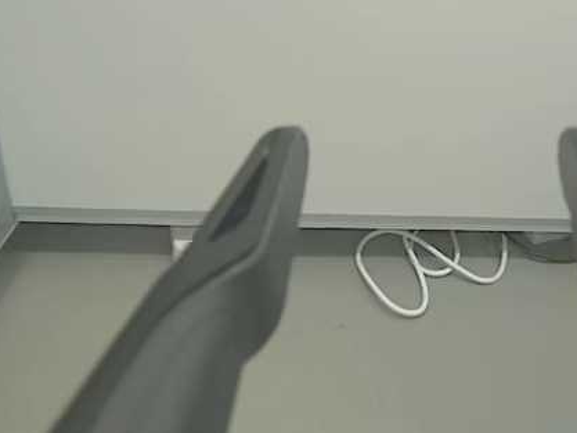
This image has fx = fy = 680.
how far away is pixel (505, 44) from pixel (20, 296)
I need it in centimeters. Roughly is fine. Answer in JSON.
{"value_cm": 60}
i need the depth for pixel (18, 26)
I need it in centimeters. Roughly is fine. Answer in JSON.
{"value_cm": 72}
Say the depth of pixel (20, 296). I need it in centimeters. Roughly is fine. Answer in JSON.
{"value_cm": 85}
